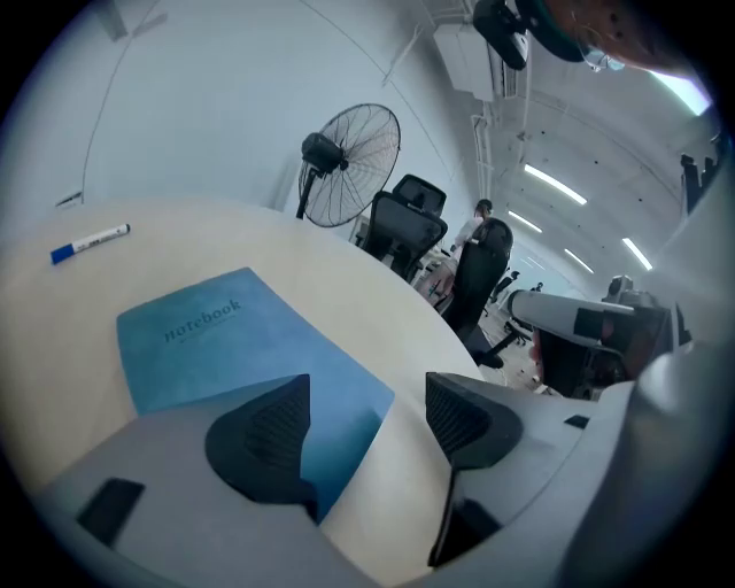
Camera distance of the spot at <425, 176>? Tell me briefly. Approximately 258.5 cm.
Camera distance of the standing fan near <343, 155>? Tell me briefly. Approximately 84.9 cm.
Camera distance of the spot at <233, 194>? Tell me briefly. Approximately 99.8 cm.
Camera distance of the spot at <355, 253>? Tell me briefly. Approximately 53.7 cm.
Camera distance of the spot at <349, 292>? Tell me briefly. Approximately 31.4 cm.
Camera distance of the spot at <464, 334>? Tell me briefly. Approximately 96.8 cm.
